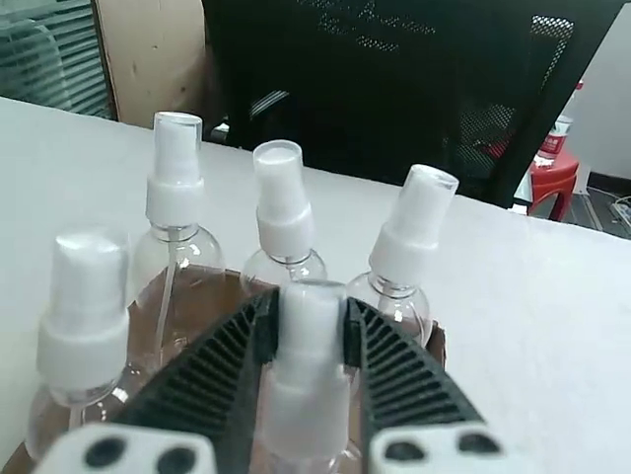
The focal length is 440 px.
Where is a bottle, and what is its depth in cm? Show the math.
Pixel: (178, 267)
Edges: (138, 242), (218, 243)
Size in pixels = √((218 - 138)² + (243 - 242)²) = 80 px
Actual size ≈ 3.3 cm
Depth = focal length × actual size / size in pixels = 440 × 3.3 / 80 = 18.1 cm
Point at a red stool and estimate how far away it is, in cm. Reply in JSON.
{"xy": [553, 180], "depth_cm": 111.7}
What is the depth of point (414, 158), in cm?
58.8
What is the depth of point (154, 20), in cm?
98.8
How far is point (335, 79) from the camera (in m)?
0.551
